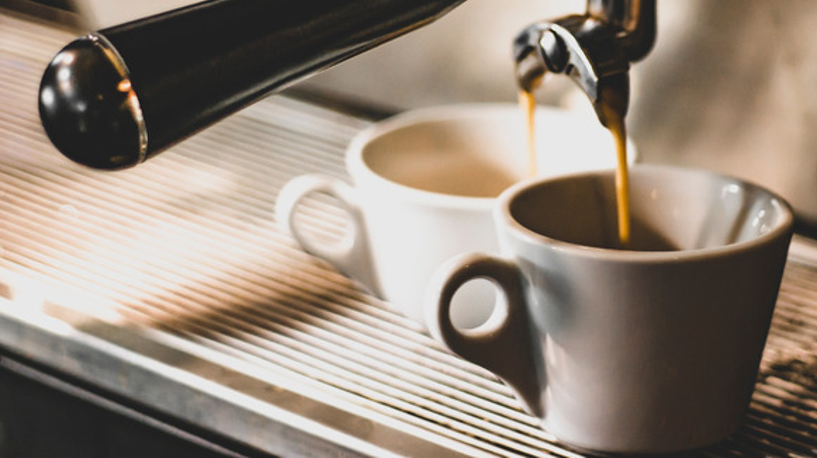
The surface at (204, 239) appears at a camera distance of 53.1cm.
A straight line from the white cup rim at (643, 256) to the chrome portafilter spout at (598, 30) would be 7.1cm long.
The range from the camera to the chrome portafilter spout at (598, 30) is 43.7cm.
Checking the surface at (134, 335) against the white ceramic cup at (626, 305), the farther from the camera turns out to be the surface at (134, 335).
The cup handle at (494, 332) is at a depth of 41.4cm.
